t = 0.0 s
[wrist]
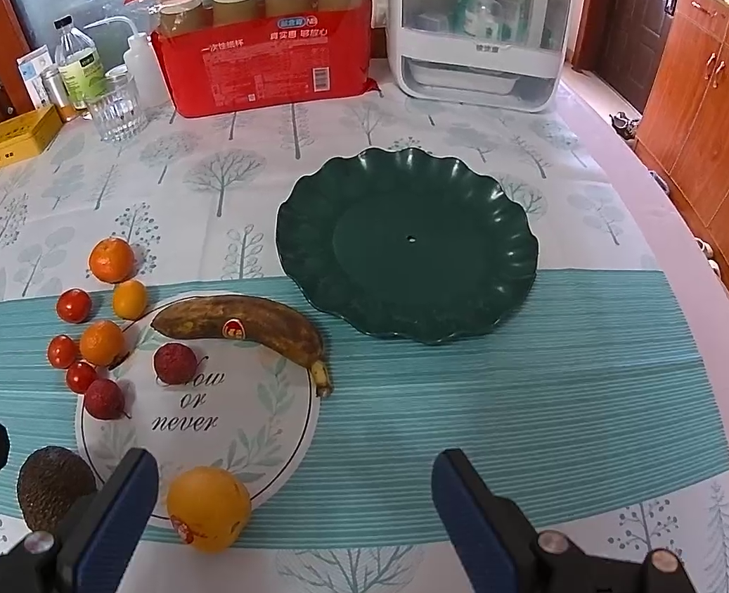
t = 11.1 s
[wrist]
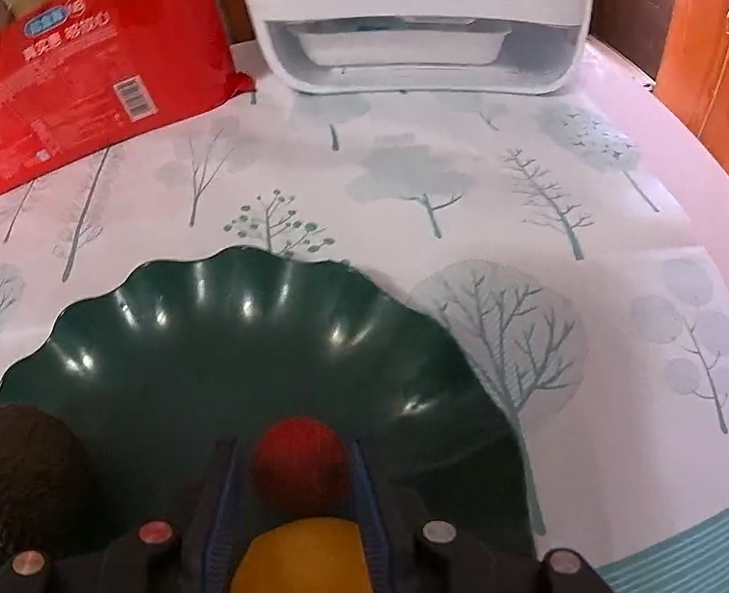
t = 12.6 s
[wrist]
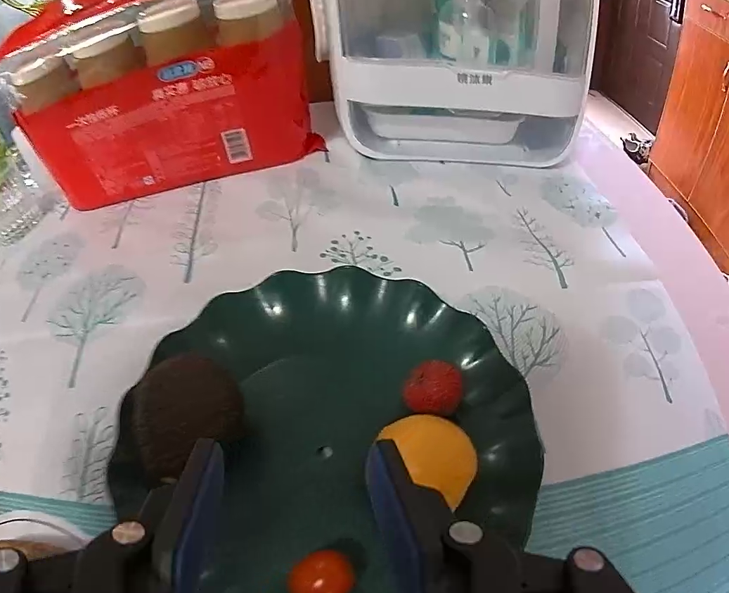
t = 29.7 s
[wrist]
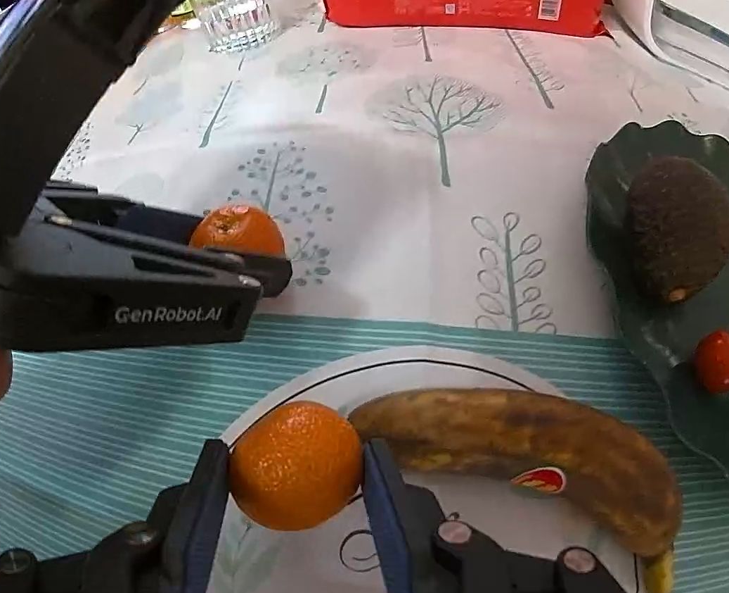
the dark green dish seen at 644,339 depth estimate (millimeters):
156
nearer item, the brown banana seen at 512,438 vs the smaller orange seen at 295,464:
smaller orange
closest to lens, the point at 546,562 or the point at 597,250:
point at 546,562
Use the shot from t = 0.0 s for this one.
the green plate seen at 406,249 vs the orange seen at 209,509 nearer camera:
orange
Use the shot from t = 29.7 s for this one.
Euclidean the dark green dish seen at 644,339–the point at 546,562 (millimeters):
123
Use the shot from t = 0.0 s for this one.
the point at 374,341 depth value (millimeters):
345
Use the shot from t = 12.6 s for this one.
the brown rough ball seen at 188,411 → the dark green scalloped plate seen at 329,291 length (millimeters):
127
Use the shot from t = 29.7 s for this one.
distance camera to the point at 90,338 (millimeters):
80
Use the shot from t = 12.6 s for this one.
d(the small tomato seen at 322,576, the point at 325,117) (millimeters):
492
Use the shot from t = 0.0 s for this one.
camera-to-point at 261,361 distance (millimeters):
329
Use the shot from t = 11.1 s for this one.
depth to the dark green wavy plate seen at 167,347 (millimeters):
175
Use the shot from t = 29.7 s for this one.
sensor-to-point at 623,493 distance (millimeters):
118
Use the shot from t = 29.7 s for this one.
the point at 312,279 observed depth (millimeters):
209
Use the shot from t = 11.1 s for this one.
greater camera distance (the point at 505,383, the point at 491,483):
point at 505,383
